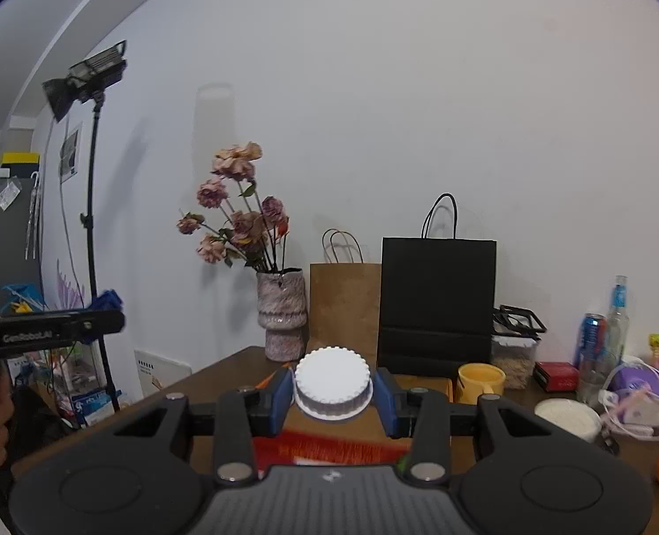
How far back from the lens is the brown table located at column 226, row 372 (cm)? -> 77.5
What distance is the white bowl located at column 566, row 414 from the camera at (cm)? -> 38.9
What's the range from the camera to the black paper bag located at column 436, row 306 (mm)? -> 673
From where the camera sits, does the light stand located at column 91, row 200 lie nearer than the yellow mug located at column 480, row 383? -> no
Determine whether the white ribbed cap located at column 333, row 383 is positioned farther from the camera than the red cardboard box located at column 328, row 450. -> no
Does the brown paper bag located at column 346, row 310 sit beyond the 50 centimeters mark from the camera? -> yes
